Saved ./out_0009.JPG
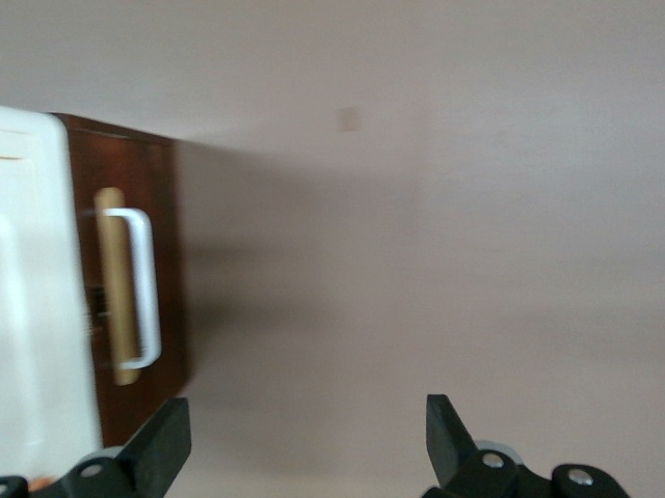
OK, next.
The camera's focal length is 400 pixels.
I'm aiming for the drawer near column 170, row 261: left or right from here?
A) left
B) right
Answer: A)
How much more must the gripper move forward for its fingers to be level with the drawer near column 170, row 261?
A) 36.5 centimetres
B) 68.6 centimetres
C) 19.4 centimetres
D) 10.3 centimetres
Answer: A)
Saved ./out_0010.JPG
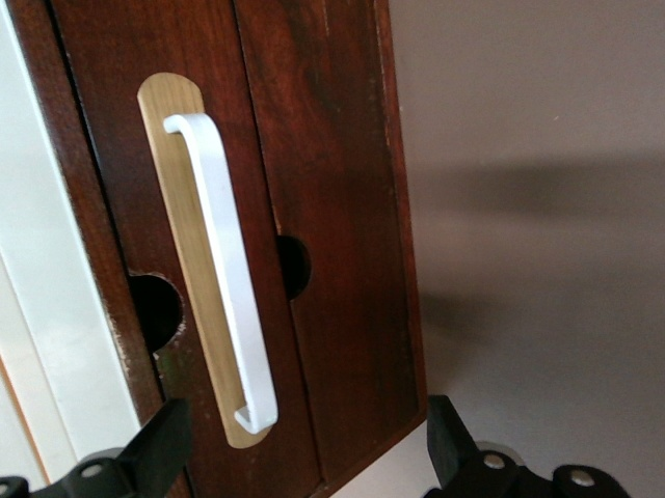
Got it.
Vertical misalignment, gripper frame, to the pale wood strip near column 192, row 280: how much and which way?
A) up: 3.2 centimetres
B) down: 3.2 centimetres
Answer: A)
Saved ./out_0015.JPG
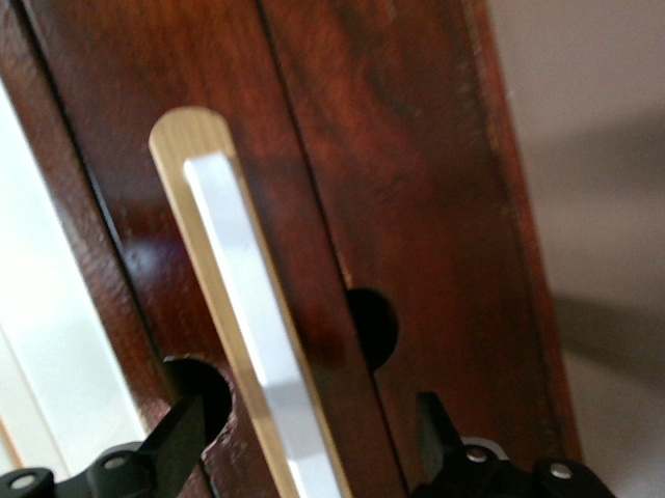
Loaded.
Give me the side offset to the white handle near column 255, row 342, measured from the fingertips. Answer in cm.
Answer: Left: 1.5 centimetres.
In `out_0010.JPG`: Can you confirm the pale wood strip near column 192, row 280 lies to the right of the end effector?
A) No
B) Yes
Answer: A)
